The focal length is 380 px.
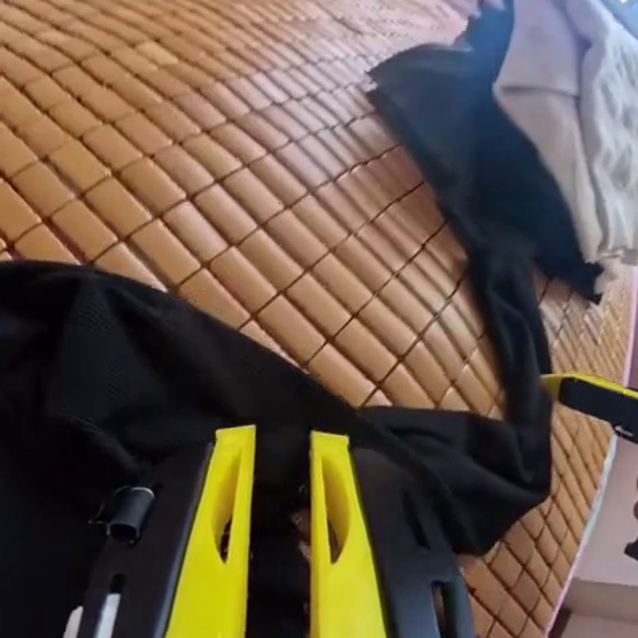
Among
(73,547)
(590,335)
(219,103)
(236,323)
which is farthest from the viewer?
(590,335)

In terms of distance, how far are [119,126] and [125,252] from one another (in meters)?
0.108

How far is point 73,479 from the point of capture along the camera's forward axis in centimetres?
14.0

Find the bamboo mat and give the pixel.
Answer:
(105, 70)

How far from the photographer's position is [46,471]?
0.442 feet

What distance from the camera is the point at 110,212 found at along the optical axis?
20.1cm

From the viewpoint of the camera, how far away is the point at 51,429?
5.46 inches

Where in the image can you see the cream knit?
(590, 110)

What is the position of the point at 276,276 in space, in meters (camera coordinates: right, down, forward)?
(-0.025, -0.026, 0.235)

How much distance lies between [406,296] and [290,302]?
0.318 feet

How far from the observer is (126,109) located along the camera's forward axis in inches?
9.38

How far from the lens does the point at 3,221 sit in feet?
0.559

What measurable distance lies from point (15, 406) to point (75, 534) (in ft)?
0.216

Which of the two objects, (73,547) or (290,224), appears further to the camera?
(290,224)

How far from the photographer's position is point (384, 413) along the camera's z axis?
8.75 inches

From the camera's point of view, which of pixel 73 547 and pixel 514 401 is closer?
pixel 73 547

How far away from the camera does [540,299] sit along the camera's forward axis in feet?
1.311

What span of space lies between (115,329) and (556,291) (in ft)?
1.553

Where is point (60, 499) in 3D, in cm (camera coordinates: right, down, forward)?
(-11.9, 7.5, 13.2)
